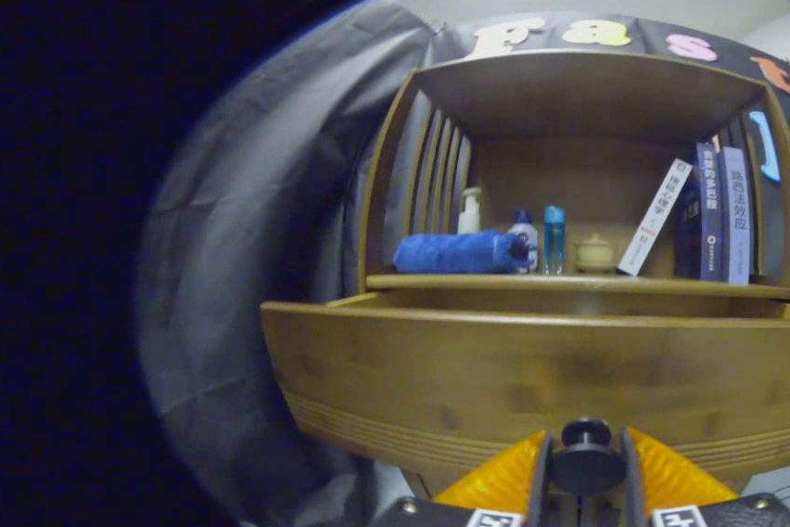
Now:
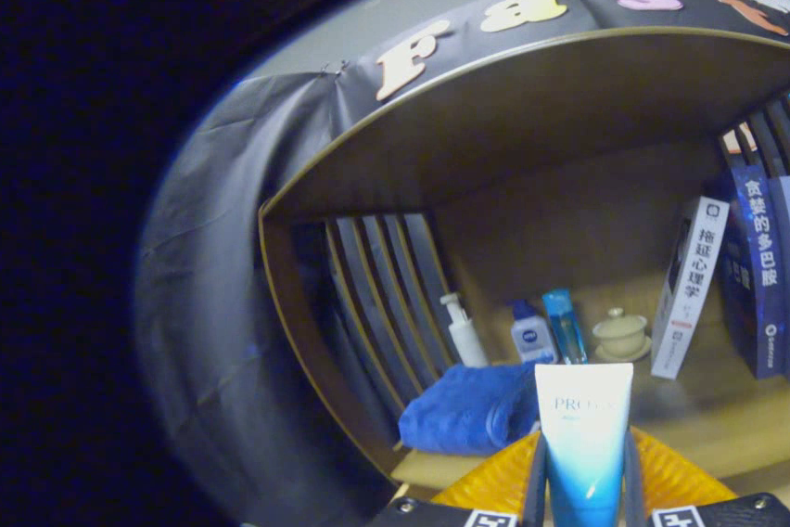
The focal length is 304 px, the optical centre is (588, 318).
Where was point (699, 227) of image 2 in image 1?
[670, 175]
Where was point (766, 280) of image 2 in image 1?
[709, 205]
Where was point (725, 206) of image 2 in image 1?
[689, 166]
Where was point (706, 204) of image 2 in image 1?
[677, 163]
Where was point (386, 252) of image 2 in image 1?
[446, 145]
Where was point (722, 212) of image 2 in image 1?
[687, 169]
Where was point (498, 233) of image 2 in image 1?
[522, 170]
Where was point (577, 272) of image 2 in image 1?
[569, 210]
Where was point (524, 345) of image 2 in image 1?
hidden
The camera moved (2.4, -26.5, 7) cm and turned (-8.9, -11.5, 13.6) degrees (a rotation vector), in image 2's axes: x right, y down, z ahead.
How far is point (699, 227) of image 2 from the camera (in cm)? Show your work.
Match in image 1: (670, 175)
Lens distortion: too large to triangulate
Estimated depth ~ 29.7 cm
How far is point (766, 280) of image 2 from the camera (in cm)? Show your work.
Match in image 1: (709, 205)
Lens distortion: too large to triangulate
Estimated depth ~ 26.9 cm
